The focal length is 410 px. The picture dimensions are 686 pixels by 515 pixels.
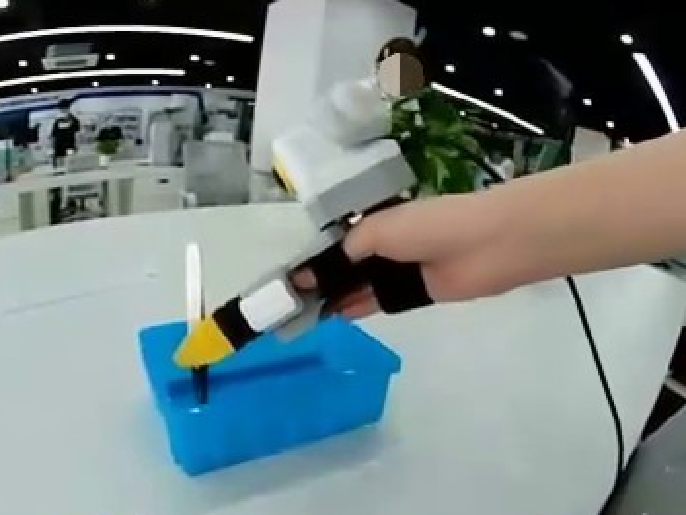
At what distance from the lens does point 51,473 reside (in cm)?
19.3

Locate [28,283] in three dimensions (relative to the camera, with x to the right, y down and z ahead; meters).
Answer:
(-0.491, 0.015, 0.506)

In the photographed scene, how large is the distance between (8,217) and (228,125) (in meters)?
3.216

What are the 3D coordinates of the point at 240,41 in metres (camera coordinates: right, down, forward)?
(-1.201, -2.673, 4.409)

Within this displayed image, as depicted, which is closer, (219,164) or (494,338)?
(494,338)

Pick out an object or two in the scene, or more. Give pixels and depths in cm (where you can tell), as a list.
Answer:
- blue container (281, 414): 24.0 cm
- tweezers (195, 285)

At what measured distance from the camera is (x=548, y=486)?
23.3 cm

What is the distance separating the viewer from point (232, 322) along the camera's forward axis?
23.1cm

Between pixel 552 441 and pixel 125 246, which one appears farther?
pixel 125 246

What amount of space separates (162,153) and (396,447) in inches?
125.41

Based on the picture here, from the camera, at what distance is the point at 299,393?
0.797ft

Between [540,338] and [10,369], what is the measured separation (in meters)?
0.621

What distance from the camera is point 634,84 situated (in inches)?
128.76

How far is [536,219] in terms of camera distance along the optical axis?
0.608 feet

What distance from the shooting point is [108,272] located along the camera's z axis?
0.572 meters

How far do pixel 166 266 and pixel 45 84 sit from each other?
5.079 m

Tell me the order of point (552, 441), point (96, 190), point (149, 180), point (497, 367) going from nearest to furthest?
point (552, 441) < point (497, 367) < point (149, 180) < point (96, 190)

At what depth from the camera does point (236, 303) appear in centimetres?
23.1
